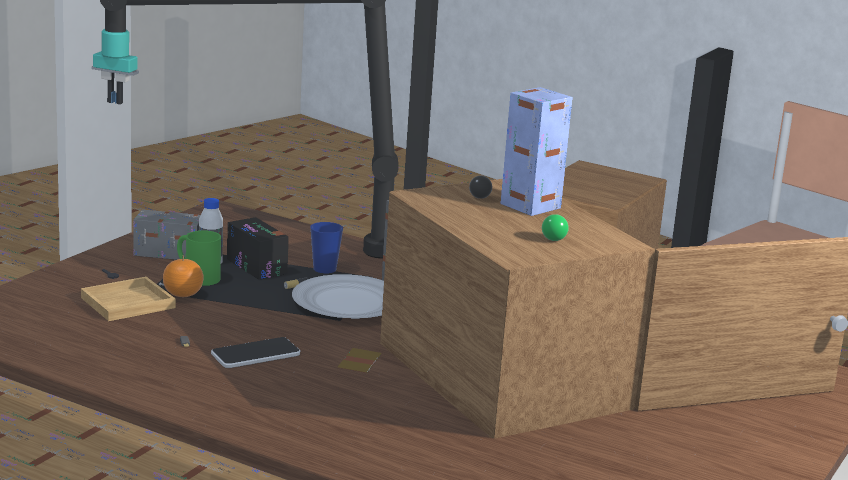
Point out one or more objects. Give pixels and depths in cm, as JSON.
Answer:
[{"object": "tray", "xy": [127, 298], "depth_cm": 272.7}, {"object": "mug", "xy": [203, 253], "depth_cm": 279.0}]

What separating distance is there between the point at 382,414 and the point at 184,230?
2.432ft

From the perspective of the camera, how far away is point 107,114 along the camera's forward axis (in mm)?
4883

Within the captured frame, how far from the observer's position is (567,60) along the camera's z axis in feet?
19.669

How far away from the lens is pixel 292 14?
694.7 centimetres

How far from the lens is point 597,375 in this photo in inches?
93.48

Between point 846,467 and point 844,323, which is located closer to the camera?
point 844,323

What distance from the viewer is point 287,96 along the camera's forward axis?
7076 mm

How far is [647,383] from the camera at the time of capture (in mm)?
2418

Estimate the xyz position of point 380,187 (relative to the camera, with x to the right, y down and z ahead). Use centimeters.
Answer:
(-8.8, -10.6, 297.4)

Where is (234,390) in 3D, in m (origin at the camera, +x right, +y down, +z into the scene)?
(-0.311, 0.247, 2.409)

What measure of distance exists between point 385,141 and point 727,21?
9.362ft

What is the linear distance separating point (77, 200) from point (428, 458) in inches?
113.87

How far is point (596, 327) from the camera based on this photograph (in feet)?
7.670

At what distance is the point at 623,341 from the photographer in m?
2.377

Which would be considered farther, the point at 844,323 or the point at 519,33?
the point at 519,33

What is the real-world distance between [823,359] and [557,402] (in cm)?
50.6

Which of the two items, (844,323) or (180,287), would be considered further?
(180,287)
